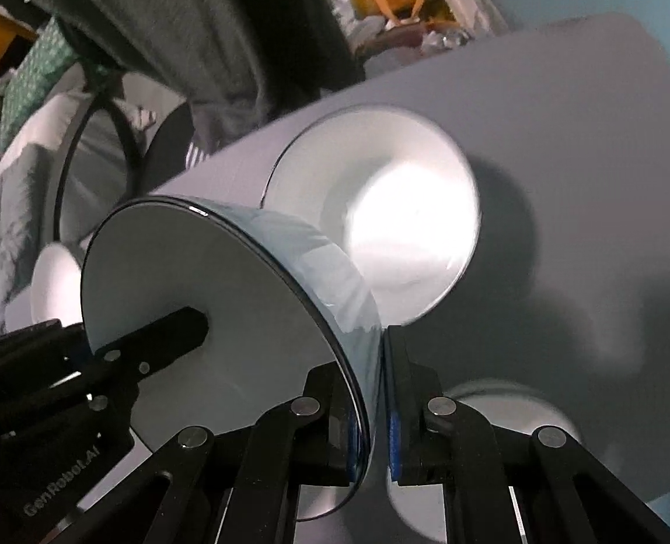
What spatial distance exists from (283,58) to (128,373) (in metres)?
0.356

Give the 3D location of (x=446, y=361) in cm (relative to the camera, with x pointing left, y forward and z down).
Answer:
(-7.0, 21.8, 5.8)

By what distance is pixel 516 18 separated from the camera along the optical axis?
1.236ft

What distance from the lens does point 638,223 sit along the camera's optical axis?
169mm

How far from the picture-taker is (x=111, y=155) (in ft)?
3.306

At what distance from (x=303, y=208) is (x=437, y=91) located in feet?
0.382

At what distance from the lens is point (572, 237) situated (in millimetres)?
187

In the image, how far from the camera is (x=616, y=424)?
0.180m

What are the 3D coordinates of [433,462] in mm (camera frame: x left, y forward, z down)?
(-19, 66, 40)

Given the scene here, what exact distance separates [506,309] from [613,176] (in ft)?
0.371

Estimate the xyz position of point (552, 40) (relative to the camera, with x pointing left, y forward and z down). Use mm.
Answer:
(-146, 176, -158)

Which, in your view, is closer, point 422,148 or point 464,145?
point 422,148

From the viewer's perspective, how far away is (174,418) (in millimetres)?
138

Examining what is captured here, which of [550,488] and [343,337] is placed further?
[343,337]

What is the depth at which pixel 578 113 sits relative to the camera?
177 mm

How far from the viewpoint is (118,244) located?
109mm

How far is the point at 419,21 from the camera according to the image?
619 mm

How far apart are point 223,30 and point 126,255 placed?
0.296 m

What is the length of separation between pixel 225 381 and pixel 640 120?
11.54 inches

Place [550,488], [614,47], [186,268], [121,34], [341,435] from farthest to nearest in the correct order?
[121,34], [614,47], [186,268], [341,435], [550,488]

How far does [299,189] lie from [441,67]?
12.6 centimetres

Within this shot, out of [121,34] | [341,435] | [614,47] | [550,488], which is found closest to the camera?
[550,488]

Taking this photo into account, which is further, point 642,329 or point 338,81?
point 338,81
